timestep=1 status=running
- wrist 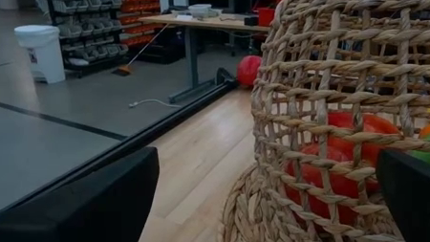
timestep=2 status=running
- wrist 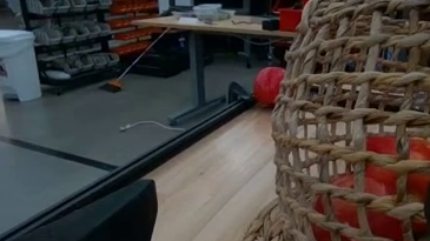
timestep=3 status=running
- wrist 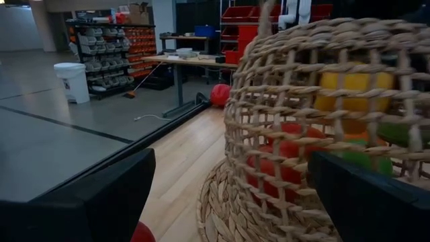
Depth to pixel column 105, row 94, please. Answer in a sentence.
From the look of it, pixel column 105, row 94 is 12.7 ft from the camera.

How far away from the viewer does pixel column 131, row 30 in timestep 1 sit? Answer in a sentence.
The camera is separated from pixel column 131, row 30 in timestep 1 by 12.6 ft.

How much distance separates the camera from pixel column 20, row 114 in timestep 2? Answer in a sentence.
The distance from the camera to pixel column 20, row 114 in timestep 2 is 11.6 ft.

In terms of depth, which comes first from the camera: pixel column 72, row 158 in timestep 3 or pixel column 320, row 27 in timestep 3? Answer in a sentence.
From the camera's viewpoint, the closer of pixel column 72, row 158 in timestep 3 and pixel column 320, row 27 in timestep 3 is pixel column 320, row 27 in timestep 3.

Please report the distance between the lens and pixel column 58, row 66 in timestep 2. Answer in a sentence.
Pixel column 58, row 66 in timestep 2 has a depth from the camera of 13.5 ft.

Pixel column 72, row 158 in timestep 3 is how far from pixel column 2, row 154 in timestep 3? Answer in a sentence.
Between pixel column 2, row 154 in timestep 3 and pixel column 72, row 158 in timestep 3, the distance is 2.4 ft.

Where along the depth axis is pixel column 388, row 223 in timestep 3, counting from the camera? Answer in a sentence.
The depth of pixel column 388, row 223 in timestep 3 is 0.2 ft.

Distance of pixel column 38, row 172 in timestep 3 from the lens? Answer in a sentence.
Pixel column 38, row 172 in timestep 3 appears at a camera distance of 6.2 ft.

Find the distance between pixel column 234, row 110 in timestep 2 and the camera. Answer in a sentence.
The camera is separated from pixel column 234, row 110 in timestep 2 by 2.4 ft.

